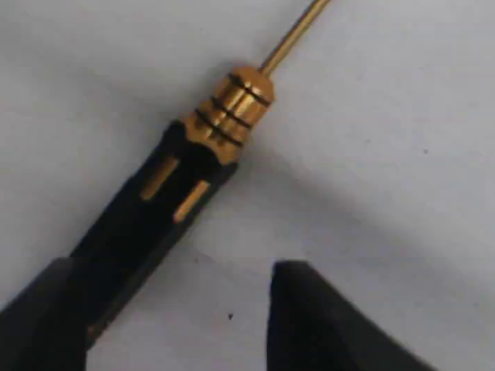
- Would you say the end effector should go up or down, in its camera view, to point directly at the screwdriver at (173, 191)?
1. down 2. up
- 2.
